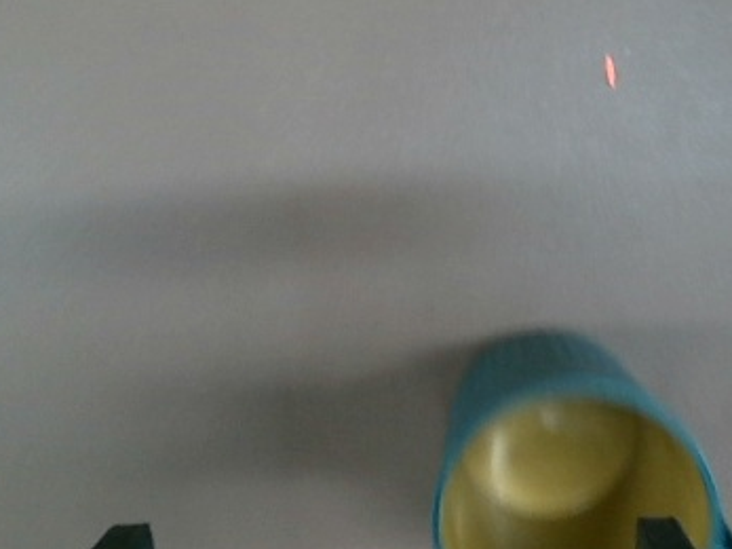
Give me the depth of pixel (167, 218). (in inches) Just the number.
13.1
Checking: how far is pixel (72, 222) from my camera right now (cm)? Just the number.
33.7
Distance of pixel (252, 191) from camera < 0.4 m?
yes
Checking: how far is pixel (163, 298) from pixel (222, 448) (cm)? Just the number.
6.5
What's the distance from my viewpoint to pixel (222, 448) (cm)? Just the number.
34.0
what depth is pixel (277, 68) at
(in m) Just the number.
0.319
